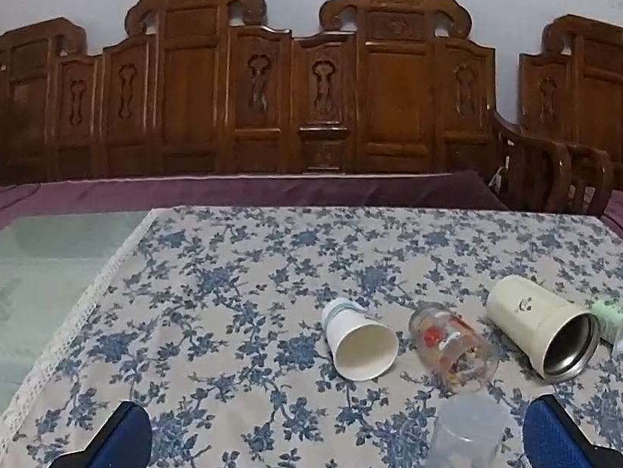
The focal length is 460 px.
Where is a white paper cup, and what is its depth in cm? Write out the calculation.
Pixel: (359, 339)
Opposite edges: (335, 369), (372, 317)
Size in pixels = sqrt((372 - 335)^2 + (369 - 317)^2) = 64 px
Physical size: about 6.7 cm
Depth = focal length * physical size / size in pixels = 460 * 6.7 / 64 = 48.2 cm
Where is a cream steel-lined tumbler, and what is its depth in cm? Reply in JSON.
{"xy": [543, 326], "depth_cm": 46.4}
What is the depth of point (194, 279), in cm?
66.4
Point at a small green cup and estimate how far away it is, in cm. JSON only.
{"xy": [619, 322], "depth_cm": 50.2}
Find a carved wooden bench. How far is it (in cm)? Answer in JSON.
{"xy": [265, 116], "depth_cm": 149.1}
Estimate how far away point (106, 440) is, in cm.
8.9
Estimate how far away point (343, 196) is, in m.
1.329
